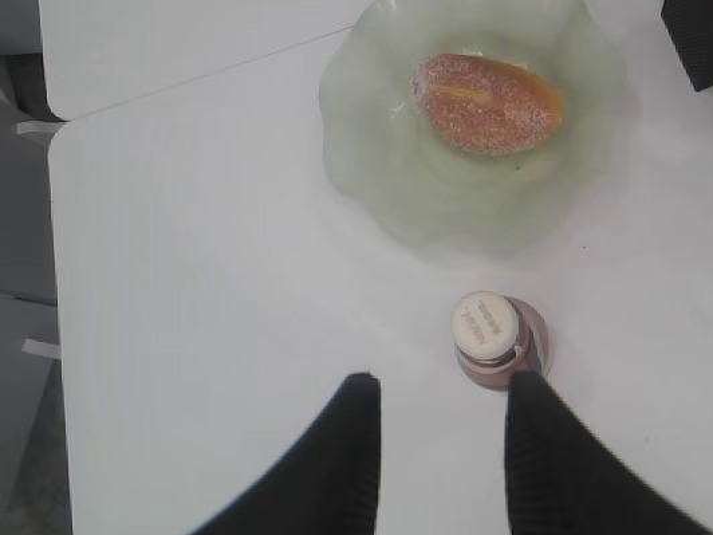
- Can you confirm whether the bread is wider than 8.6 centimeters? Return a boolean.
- false
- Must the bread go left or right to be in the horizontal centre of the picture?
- left
